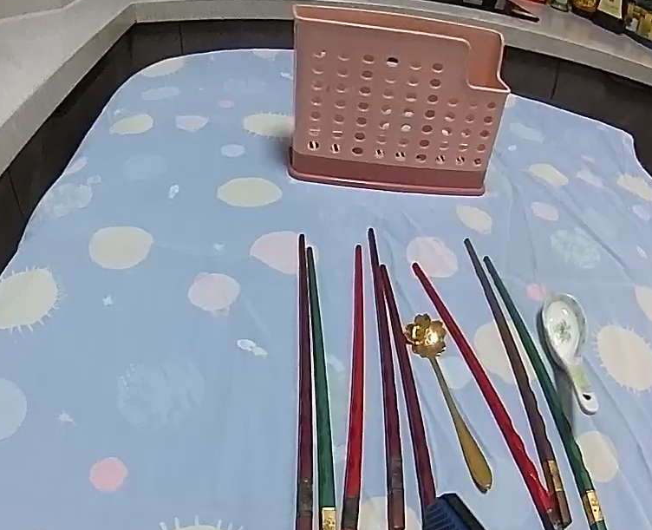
[request] The gold flower-shaped spoon or point (509, 38): which one is farther away from the camera?
[reply] point (509, 38)
[request] Camera-to-point (251, 383) range? Answer in centimetres.
[reply] roughly 29.6 cm
[request] whats closer to the camera the white ceramic spoon or point (285, 520)
[reply] point (285, 520)
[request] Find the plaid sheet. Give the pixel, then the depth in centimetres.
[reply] I don't see a plaid sheet.
[request] Estimate the distance between the camera and point (29, 305). Answer in centimetres.
[reply] roughly 32.4 cm
[request] Can you see a blue dotted tablecloth? (Y/N)
[reply] Y
[request] At which pixel can you see the pink perforated utensil holder, and how far away, in centimetres?
[reply] (395, 114), 43.5 cm
